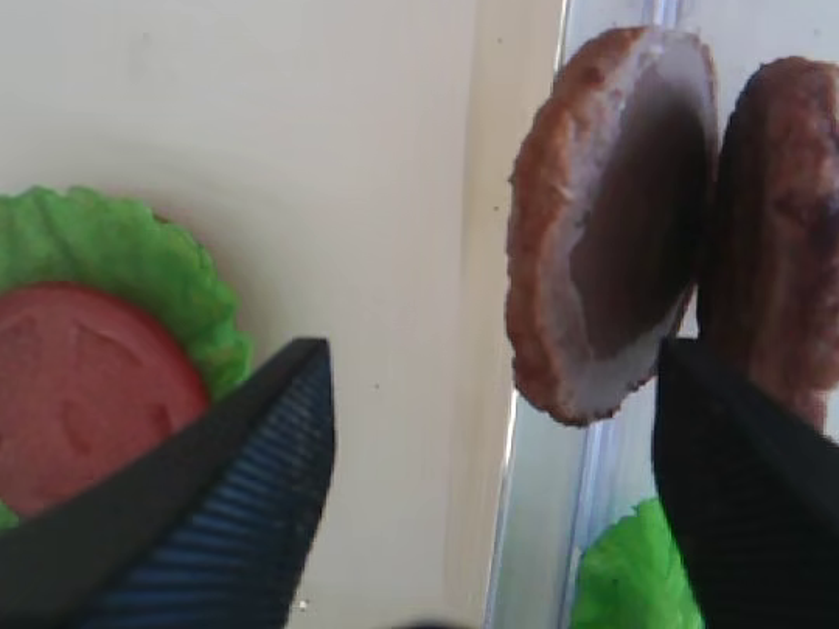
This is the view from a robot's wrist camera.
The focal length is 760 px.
**The tomato slice, relative to the gripper: left side or right side?**
left

**How much farther forward along the approach axis is the tomato slice than the fingertips? Answer in centimetres. No need to be exact.**
9 cm

